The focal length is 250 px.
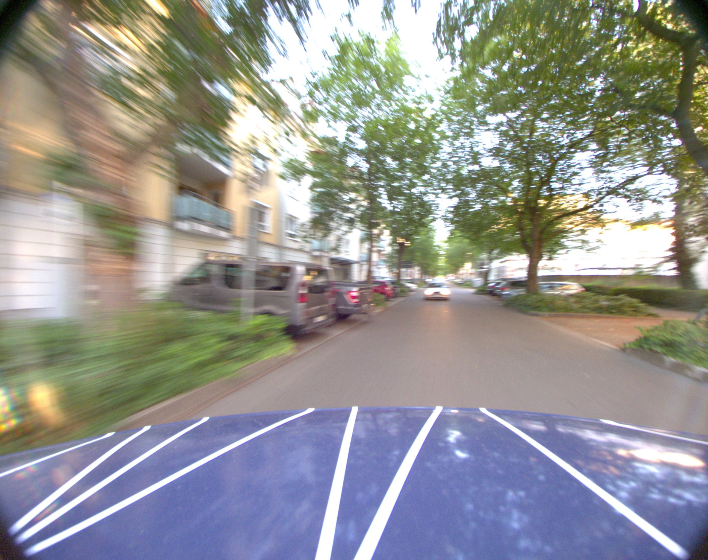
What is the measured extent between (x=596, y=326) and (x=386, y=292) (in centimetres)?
1070

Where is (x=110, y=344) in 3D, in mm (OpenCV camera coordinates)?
(-2723, 682, 2766)

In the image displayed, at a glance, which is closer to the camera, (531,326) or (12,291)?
(12,291)

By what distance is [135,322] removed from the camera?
121 inches

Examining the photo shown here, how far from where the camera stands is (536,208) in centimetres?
1242

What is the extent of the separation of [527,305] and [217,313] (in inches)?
530

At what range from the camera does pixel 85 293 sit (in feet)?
8.68

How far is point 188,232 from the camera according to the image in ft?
29.4

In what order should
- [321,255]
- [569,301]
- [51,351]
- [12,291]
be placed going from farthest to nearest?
[321,255], [569,301], [12,291], [51,351]

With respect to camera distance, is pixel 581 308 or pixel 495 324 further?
pixel 581 308

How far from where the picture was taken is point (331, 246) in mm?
22631

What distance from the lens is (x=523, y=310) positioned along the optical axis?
477 inches

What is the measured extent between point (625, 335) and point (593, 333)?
683mm

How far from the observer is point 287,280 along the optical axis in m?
6.42

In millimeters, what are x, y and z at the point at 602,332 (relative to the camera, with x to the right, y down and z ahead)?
(7960, 1606, 8007)

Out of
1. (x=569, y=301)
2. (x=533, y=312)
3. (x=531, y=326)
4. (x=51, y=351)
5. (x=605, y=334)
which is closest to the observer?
(x=51, y=351)

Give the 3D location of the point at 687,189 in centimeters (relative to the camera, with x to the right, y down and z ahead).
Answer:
(889, -250, 666)

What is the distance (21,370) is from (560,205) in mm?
21044

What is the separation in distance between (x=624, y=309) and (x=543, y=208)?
5596mm

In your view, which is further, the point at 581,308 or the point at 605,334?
the point at 581,308

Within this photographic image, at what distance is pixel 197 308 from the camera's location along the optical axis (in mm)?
6269

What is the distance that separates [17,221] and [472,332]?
1219 cm

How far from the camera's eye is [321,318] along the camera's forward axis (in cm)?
640
